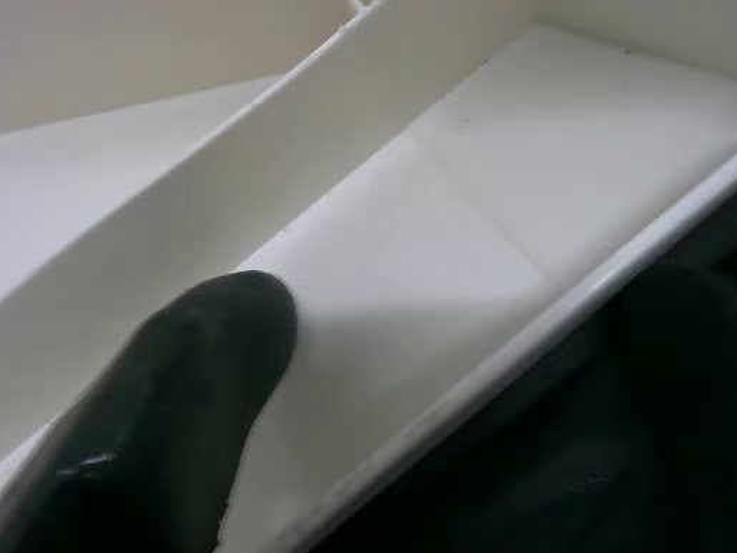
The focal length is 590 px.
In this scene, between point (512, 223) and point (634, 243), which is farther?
point (512, 223)

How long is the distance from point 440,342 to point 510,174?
38 millimetres

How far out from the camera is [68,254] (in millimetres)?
97

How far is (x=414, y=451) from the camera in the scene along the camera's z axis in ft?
0.22

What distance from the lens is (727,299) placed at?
0.232ft

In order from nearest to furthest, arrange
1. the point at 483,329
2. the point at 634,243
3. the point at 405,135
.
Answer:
the point at 634,243 < the point at 483,329 < the point at 405,135

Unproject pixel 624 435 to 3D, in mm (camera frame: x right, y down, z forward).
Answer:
(39, 24, 87)

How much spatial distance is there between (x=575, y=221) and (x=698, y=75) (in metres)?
0.04

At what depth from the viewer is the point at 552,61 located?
12.5 centimetres

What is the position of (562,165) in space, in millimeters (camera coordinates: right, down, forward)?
(38, -22, 112)

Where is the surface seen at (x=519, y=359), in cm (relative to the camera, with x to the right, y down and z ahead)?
(1.8, 1.0, 7.0)

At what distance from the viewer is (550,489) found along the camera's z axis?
0.09m

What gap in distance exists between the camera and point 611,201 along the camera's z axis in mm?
104

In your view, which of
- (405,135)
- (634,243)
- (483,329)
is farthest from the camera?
(405,135)

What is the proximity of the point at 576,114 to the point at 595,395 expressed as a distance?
5.9cm

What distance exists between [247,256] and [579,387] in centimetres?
7.0

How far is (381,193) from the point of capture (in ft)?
0.40

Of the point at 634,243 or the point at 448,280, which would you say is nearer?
the point at 634,243

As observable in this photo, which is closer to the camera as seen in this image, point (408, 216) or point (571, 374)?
point (571, 374)

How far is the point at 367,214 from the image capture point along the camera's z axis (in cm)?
12.1

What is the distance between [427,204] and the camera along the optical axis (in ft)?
0.39
